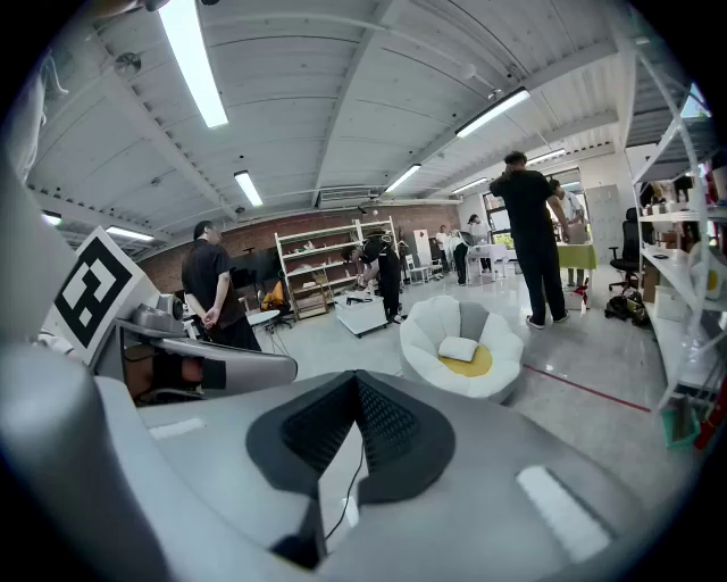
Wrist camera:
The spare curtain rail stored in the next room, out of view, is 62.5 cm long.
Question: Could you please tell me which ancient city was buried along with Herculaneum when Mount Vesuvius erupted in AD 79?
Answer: Pompeii

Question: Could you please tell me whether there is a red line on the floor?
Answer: Yes, a red line runs along the floor.

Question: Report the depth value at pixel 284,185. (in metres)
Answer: 3.08 m.

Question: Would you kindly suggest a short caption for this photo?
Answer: Fisheye gripper view of a busy workshop

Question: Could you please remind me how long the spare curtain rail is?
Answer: 62.5 cm

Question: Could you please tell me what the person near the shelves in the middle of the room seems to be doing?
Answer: Bending over a low white table or cart

